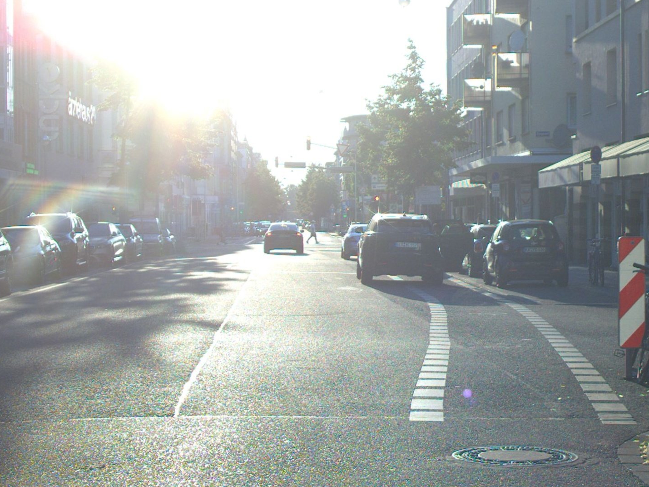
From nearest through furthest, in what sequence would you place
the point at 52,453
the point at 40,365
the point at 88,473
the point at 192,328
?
the point at 88,473, the point at 52,453, the point at 40,365, the point at 192,328

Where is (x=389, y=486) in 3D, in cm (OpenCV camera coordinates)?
(37, 136, 879)

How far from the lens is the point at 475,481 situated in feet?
29.7

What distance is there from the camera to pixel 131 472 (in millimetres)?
9204

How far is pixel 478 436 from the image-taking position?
10784 mm

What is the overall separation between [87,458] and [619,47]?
38.8 meters

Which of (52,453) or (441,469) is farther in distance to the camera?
(52,453)

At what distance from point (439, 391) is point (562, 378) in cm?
165

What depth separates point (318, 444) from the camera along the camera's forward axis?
1047 cm

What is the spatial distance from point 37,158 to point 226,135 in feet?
26.9

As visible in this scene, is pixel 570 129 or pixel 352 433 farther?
pixel 570 129

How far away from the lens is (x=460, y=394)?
1324cm

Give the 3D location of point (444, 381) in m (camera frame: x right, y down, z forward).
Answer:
(1.10, 1.26, 14.23)

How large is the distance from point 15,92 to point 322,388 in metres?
45.1

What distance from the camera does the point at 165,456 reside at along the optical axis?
9.89m

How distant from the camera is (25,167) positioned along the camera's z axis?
5137 centimetres

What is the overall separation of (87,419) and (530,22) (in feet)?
183

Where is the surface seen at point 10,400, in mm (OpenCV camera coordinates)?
(-2586, 1283, 12923)

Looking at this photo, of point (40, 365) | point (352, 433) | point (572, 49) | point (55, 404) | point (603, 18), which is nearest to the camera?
point (352, 433)

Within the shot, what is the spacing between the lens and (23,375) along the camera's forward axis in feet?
48.5

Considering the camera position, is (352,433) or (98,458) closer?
(98,458)

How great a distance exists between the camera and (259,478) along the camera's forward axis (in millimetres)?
9020

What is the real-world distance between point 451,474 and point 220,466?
1.38 meters
